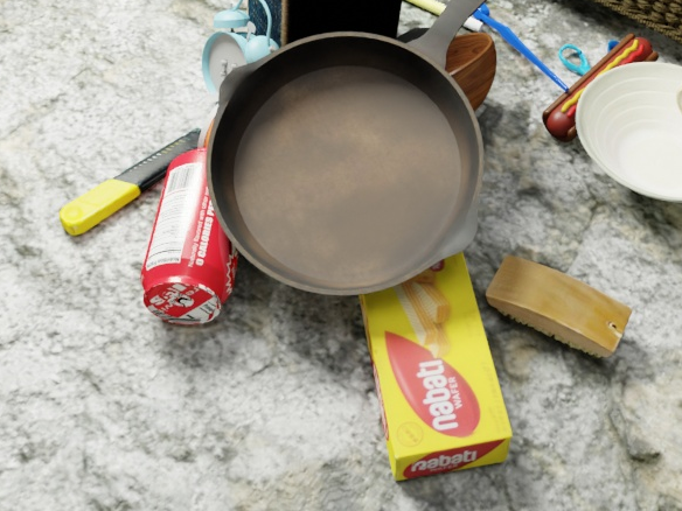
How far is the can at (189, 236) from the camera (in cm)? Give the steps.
Edge pixels: (203, 147), (168, 323)
Actual size across the view ≈ 15.2 cm
Size in pixels = √((203 − 168)² + (323 − 147)²) = 179 px
Focal length ≈ 1070 px
Depth = focal length × actual size / size in pixels = 1070 × 15.2 / 179 = 90.9 cm
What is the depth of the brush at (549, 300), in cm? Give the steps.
Edge pixels: (494, 275), (622, 336)
Actual size across the view ≈ 12.0 cm
Size in pixels = √((622 − 494)² + (336 − 275)²) = 142 px
Depth = focal length × actual size / size in pixels = 1070 × 12.0 / 142 = 90.4 cm
